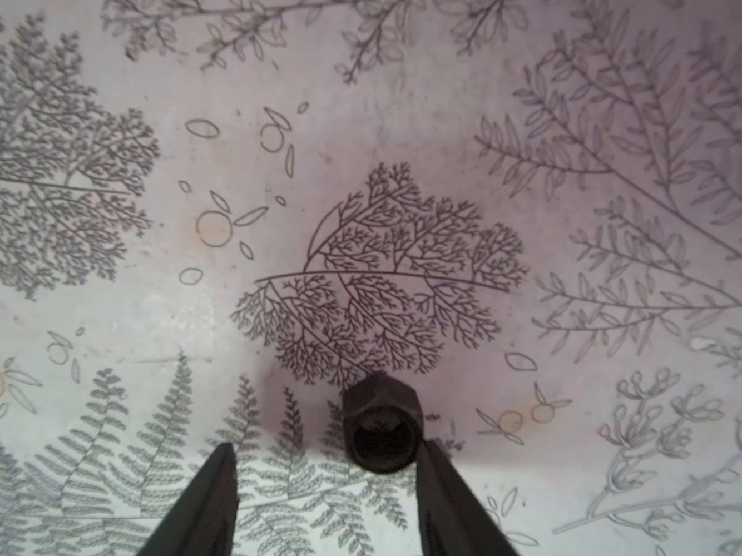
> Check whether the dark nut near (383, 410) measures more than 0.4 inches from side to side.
Yes
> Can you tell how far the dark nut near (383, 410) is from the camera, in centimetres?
Close to 9.5 centimetres.
